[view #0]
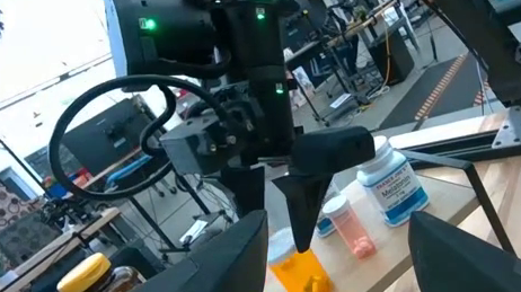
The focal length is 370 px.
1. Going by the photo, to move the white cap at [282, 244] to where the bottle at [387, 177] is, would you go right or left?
right
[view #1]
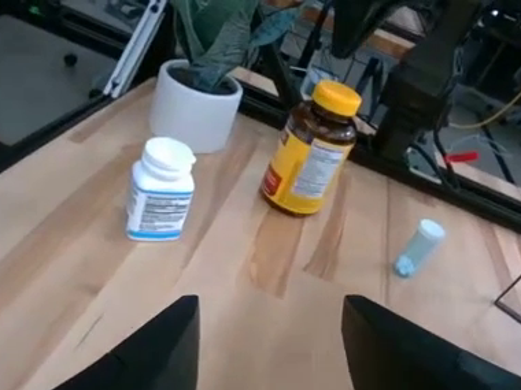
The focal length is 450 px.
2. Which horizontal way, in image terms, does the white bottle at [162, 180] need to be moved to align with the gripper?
right
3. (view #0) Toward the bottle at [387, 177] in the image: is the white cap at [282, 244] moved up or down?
up
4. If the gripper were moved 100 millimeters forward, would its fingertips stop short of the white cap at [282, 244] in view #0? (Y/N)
Y
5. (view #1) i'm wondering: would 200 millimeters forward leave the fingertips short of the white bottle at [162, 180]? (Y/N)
Y
